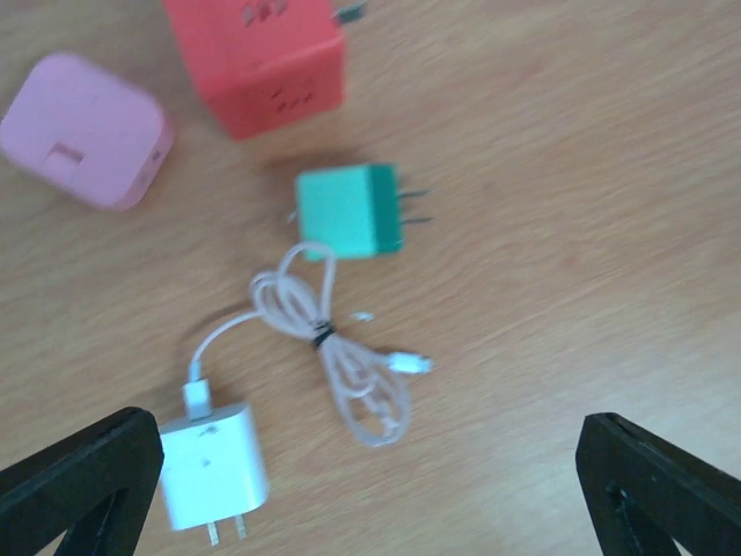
Q: how far is the hand from the green adapter at the finger tips
I need it in centimetres. Round it.
A: 12
Q: In the tool frame, what is the left/right and up/down move toward the white charger plug at (x=214, y=477)? I need it in centimetres. Round it. Count left and up as positive.
A: [+7, -9]
Q: Along the approach direction, how far is the white charger plug at (x=214, y=477) past the fingertips? I need it in centimetres. Round it.
A: 6
